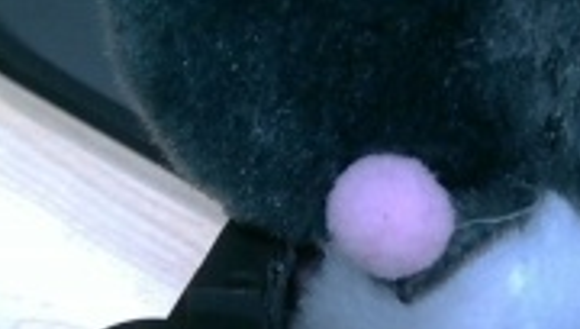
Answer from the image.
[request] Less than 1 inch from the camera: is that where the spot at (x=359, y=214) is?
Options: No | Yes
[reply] No
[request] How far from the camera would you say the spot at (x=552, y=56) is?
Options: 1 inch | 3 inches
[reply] 3 inches
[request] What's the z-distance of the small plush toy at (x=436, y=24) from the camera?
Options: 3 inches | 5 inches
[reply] 3 inches
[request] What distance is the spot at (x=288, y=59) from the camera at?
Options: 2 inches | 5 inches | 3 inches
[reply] 3 inches
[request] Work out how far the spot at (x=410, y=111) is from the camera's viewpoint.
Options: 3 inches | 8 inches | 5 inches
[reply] 3 inches
